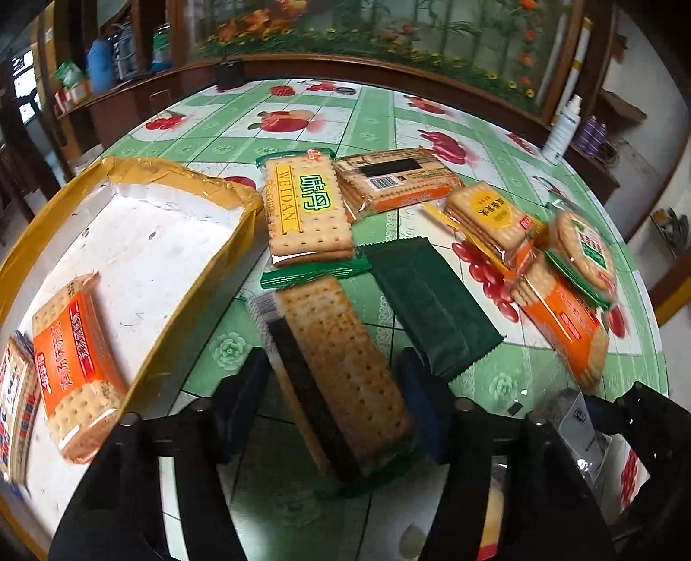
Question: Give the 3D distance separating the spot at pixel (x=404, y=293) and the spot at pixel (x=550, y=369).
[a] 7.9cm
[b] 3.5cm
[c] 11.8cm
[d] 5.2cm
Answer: c

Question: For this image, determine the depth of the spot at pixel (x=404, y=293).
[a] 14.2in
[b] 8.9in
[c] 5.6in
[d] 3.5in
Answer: c

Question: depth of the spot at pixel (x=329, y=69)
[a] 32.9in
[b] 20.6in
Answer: a

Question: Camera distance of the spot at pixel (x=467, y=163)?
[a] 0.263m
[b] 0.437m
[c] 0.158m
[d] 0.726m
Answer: a

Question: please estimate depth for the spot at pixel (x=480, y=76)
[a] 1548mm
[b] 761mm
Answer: b

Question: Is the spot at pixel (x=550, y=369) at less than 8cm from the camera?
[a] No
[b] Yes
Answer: a

